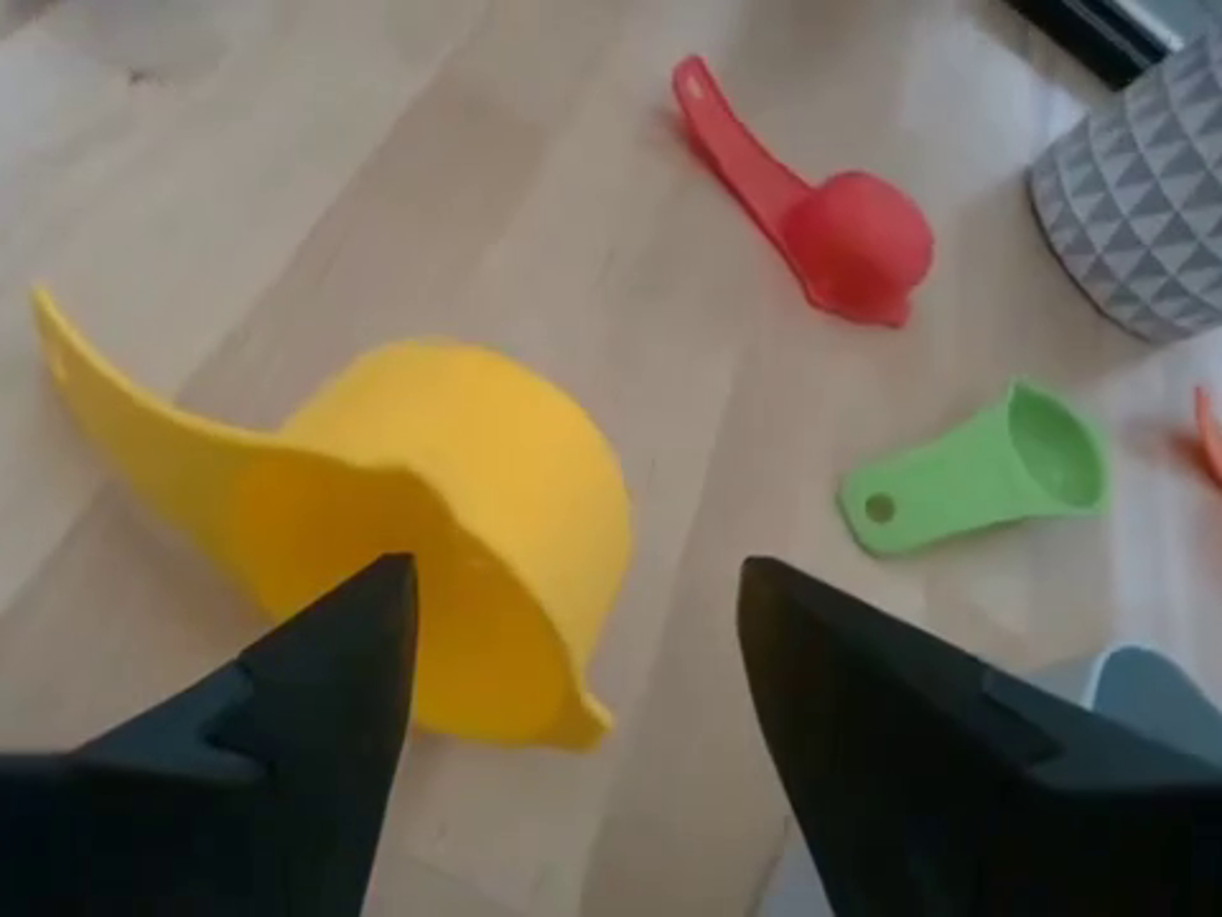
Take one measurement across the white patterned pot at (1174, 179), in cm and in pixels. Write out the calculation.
Physical size ~ 13.5 cm
Opposite edges: (1172, 57), (1172, 337)
Size in the image = 337 - 57 = 280 px
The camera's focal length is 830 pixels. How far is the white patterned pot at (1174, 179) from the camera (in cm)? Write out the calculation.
Distance = focal length * physical size / size in the image = 830 * 13.5 / 280 = 40.0 cm
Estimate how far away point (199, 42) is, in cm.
24.6
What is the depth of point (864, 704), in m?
0.075
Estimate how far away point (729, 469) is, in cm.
26.8
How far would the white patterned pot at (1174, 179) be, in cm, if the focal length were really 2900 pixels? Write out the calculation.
Distance = focal length * physical size / size in the image = 2900 * 13.5 / 280 = 139.8 cm
